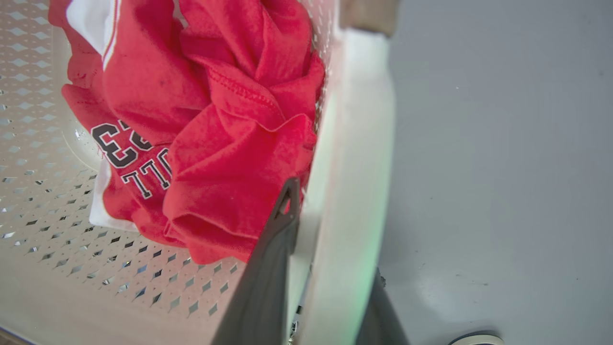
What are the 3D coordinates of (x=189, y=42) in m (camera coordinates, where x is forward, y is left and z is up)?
(0.149, 0.073, 0.081)

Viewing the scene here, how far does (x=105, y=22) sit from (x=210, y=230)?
0.15m

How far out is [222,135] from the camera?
0.15 meters

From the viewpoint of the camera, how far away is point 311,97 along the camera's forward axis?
157 mm

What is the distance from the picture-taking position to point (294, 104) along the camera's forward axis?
157 millimetres

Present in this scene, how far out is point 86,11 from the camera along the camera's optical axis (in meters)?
0.15

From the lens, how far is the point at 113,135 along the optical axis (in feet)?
0.54

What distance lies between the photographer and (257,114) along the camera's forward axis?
144 mm

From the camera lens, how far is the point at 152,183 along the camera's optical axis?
0.551 feet

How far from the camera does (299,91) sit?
15.6 cm

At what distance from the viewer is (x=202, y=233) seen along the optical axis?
0.14 meters

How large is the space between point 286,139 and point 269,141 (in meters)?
0.01

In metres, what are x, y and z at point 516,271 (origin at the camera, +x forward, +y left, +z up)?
(0.297, -0.280, -0.136)

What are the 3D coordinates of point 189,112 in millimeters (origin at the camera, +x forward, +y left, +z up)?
(158, 77, 38)
